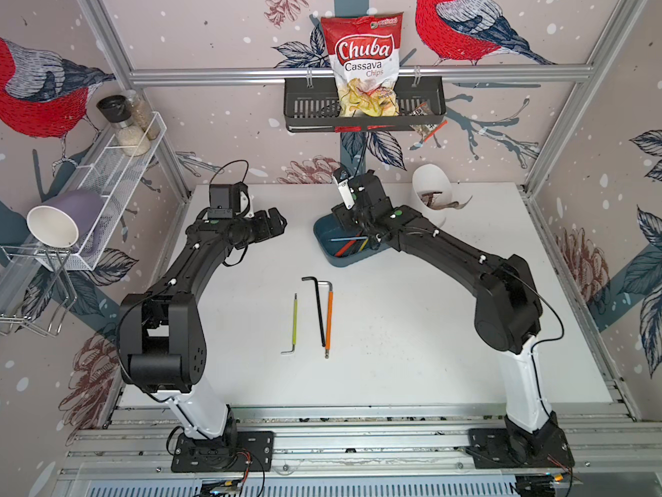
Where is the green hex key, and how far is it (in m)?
(296, 304), 0.964 m
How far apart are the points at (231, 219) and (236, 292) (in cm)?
34.1
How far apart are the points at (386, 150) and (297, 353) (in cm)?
68.4
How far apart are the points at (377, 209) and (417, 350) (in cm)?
39.4
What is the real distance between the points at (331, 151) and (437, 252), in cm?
66.5
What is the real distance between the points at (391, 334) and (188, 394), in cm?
53.0
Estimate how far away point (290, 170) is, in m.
1.236
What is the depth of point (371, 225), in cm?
71.2
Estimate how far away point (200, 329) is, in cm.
51.3
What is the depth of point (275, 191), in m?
1.254
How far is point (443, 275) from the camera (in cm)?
62.7
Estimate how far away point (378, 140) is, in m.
1.168
